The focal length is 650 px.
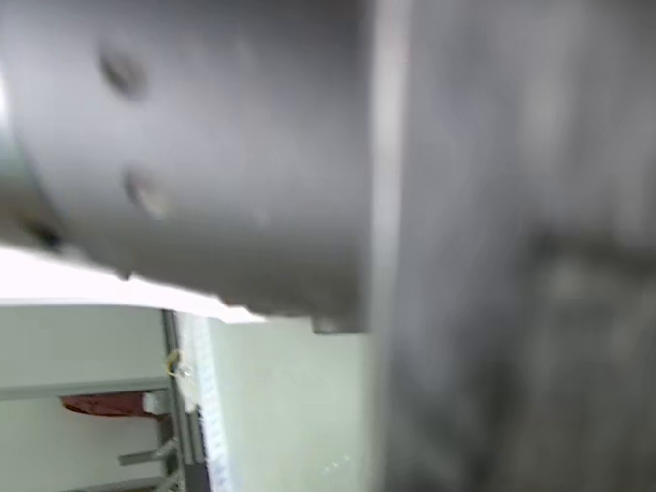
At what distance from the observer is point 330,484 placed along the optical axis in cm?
51.3

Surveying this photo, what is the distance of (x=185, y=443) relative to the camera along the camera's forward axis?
2.495 feet

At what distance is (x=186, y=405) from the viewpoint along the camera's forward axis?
758 millimetres

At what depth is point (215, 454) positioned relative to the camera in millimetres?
694
